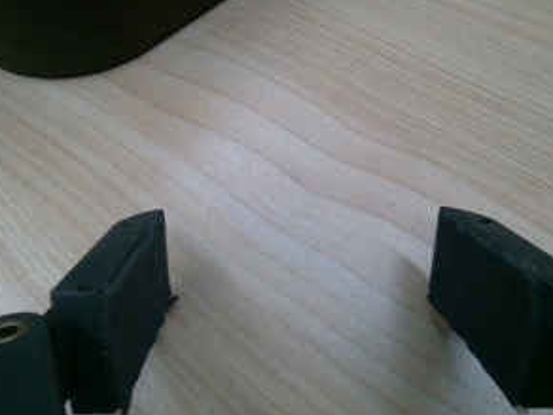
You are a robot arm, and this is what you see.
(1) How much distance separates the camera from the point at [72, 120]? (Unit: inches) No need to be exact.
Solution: About 5in.
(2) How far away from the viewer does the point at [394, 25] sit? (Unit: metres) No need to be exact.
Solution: Roughly 0.16m from the viewpoint.
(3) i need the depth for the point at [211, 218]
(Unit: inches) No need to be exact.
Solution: About 5in from the camera.
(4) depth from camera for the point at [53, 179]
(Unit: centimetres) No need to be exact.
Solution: I'd estimate 12cm.
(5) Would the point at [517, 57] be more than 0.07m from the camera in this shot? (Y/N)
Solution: Y
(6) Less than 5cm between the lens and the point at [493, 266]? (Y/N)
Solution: N
